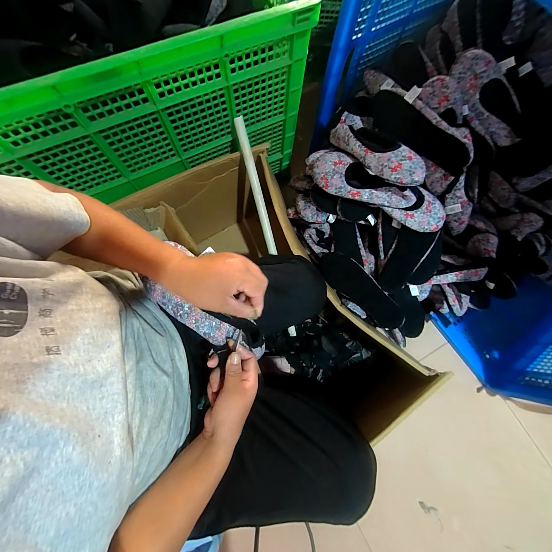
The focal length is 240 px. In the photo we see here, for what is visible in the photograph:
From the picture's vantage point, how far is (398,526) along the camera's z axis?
0.72 m

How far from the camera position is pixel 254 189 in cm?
63.4

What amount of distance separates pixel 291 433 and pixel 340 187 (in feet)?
1.73

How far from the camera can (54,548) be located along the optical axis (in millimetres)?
188

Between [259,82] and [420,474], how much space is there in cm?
116.6

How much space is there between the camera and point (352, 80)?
27.57 inches

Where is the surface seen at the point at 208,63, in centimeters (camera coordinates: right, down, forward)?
(-13.0, -41.0, 46.3)

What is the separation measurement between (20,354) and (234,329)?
240 millimetres

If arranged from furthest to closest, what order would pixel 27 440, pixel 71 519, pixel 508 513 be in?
pixel 508 513, pixel 71 519, pixel 27 440

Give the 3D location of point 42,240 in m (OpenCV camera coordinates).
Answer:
(-0.256, -0.039, 0.263)

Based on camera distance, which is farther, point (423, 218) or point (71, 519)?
point (423, 218)

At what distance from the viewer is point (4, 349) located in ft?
0.61

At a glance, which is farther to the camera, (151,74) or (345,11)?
(345,11)

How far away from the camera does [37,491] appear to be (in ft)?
0.60

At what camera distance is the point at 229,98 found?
545 mm

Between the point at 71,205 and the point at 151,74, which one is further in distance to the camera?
the point at 151,74

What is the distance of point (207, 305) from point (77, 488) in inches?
7.57

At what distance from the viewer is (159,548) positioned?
277mm

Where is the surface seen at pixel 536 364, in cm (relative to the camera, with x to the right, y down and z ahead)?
(81.6, 27.7, 75.3)

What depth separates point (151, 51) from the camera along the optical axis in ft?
1.31

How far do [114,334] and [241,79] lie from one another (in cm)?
56.4

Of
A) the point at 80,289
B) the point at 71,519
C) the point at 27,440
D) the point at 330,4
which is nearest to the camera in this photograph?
the point at 27,440

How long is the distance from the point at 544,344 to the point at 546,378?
0.650 ft
